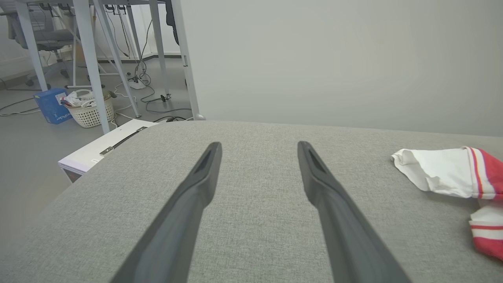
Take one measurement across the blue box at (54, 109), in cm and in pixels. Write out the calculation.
Physical size ≈ 21.2 cm
Edge pixels: (48, 90), (59, 123)
Size in the image = sqrt((59 - 48)^2 + (123 - 90)^2) = 35 px
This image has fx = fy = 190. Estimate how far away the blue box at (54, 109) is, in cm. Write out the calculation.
Depth = focal length * physical size / size in the image = 190 * 21.2 / 35 = 115.1 cm
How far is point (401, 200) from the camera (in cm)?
23.1
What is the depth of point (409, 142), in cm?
34.7
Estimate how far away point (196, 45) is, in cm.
58.7
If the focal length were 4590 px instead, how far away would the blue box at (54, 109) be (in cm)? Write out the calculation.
Depth = focal length * physical size / size in the image = 4590 * 21.2 / 35 = 2780.2 cm
